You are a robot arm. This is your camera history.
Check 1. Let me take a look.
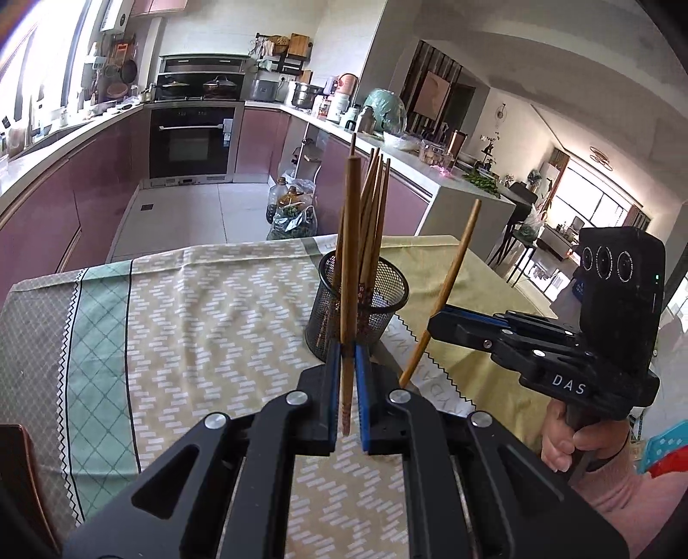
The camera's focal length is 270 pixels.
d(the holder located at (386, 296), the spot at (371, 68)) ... 1.90 metres.
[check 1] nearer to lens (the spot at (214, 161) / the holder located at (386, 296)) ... The holder located at (386, 296).
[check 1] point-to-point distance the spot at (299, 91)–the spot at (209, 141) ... 0.88 metres.
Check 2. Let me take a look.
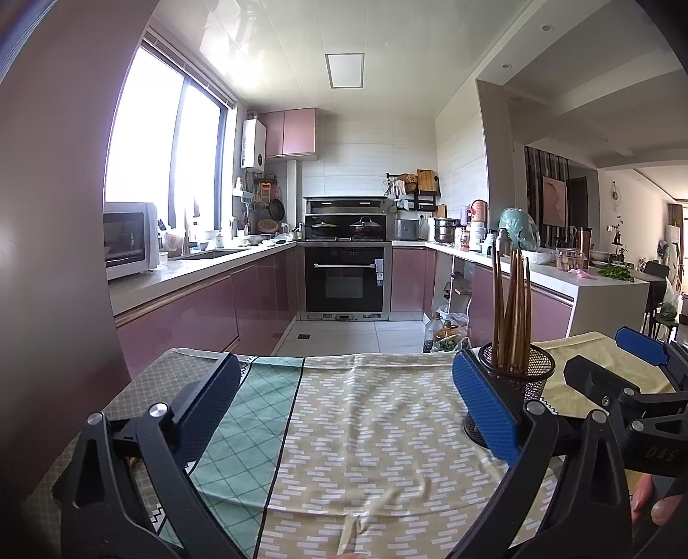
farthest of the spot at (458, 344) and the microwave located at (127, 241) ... The spot at (458, 344).
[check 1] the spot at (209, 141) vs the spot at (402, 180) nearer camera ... The spot at (402, 180).
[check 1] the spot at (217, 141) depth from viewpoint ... 1.89 metres.
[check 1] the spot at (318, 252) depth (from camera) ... 0.43 metres.
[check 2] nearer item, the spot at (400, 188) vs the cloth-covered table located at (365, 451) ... The cloth-covered table located at (365, 451).
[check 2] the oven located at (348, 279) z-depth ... 2.56 metres.
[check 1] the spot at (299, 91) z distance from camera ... 1.74 metres.
